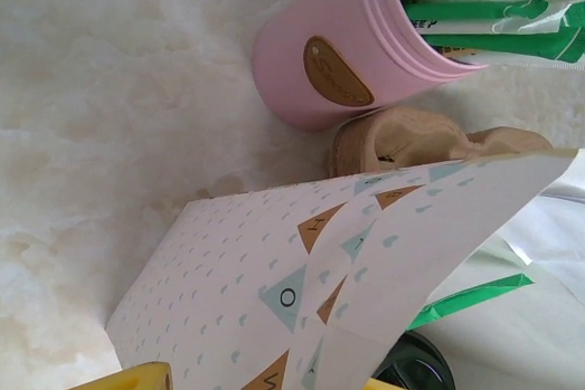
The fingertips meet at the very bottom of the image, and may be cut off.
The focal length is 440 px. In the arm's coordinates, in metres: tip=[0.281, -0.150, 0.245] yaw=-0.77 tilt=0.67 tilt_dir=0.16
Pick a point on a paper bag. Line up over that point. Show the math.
Paper bag: at (275, 294)
Going straight down, the gripper lands at: (98, 294)
Error right in the image ≈ 0.021 m
Error up in the image ≈ 0.016 m
Image right, in the arm's axes = (cos(yaw), sin(yaw)) = (cos(-0.77), sin(-0.77)) = (0.718, -0.696)
Image up, in the arm's axes = (-sin(yaw), cos(yaw)) = (0.696, 0.718)
Move = error right × image right + error up × image up = 0.021 × (0.718, -0.696) + 0.016 × (0.696, 0.718) = (0.026, -0.003) m
Goal = tip + move = (0.281, -0.150) + (0.026, -0.003) = (0.307, -0.153) m
Length of the move = √(0.026² + (-0.003)²) = 0.026 m
Lined up to begin with (within 0.02 m)? 0.026 ≥ 0.02, so no
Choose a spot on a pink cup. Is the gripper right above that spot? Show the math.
Pink cup: at (342, 54)
Going straight down, the gripper lands at: (98, 294)
Error right in the image ≈ 0.124 m
Error up in the image ≈ 0.148 m
Image right, in the arm's axes = (cos(yaw), sin(yaw)) = (cos(-0.77), sin(-0.77)) = (0.718, -0.696)
Image up, in the arm's axes = (-sin(yaw), cos(yaw)) = (0.696, 0.718)
Move = error right × image right + error up × image up = 0.124 × (0.718, -0.696) + 0.148 × (0.696, 0.718) = (0.192, 0.020) m
Goal = tip + move = (0.281, -0.150) + (0.192, 0.020) = (0.473, -0.130) m
Length of the move = √(0.192² + 0.020²) = 0.193 m
Lined up (within 0.02 m)? 0.193 ≥ 0.02, so no
